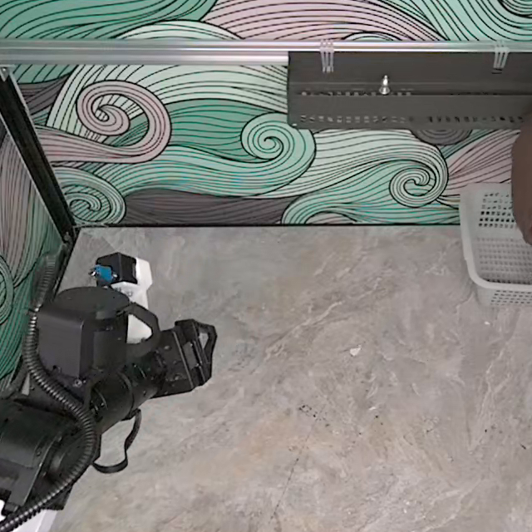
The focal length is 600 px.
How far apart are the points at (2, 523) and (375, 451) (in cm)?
61.5
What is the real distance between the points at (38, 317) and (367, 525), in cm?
58.5
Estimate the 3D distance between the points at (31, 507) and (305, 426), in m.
0.589
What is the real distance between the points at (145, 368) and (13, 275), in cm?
66.6
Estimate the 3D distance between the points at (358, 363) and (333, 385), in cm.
6.3
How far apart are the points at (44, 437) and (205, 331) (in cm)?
24.4
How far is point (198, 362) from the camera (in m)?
0.601
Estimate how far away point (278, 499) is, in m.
0.883
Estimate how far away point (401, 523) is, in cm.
86.0
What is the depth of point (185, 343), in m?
0.592
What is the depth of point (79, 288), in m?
0.504
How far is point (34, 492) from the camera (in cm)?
41.5
